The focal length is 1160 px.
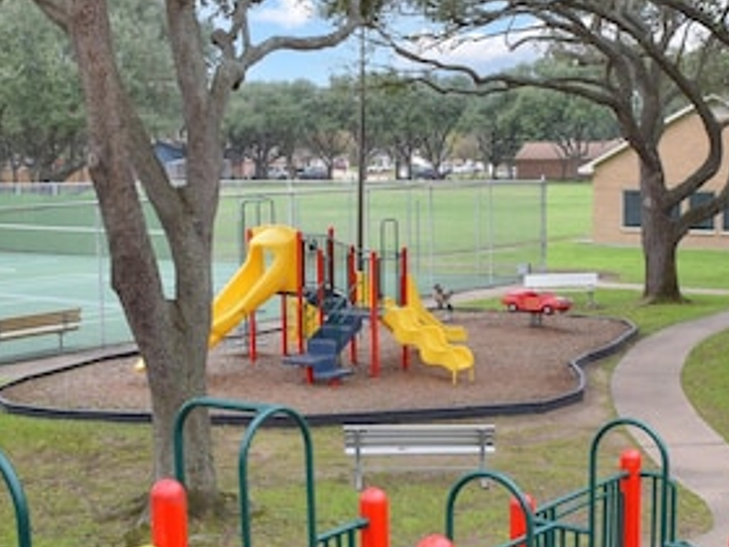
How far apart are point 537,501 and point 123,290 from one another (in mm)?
4162

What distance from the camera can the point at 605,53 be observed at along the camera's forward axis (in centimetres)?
2273

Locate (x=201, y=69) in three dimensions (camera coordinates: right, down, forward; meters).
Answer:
(-1.37, -1.72, 9.84)

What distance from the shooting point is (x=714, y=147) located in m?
23.9

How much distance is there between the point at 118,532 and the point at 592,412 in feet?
22.6

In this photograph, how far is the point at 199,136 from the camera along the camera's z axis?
9748 millimetres

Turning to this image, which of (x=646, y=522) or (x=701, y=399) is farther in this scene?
(x=701, y=399)

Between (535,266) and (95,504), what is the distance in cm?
2255

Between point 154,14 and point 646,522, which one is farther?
point 154,14

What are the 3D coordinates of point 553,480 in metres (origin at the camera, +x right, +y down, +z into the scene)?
(1.85, 2.02, 11.23)

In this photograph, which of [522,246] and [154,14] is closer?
[522,246]

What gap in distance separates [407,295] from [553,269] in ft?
51.6

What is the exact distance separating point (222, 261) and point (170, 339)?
21.7 m

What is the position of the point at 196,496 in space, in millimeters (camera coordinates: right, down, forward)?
(-1418, 1883, 9778)

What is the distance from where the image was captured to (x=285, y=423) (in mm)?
14044

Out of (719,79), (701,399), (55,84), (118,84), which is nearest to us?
(118,84)

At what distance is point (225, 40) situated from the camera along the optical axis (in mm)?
10973

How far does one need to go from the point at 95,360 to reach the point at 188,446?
8609 mm

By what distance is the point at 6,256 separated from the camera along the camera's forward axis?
127ft

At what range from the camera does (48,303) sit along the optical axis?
26080 millimetres

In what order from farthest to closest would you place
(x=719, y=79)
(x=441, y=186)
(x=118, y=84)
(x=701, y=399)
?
(x=719, y=79)
(x=441, y=186)
(x=701, y=399)
(x=118, y=84)

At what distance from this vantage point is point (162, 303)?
9349 millimetres

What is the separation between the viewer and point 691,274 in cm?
3141
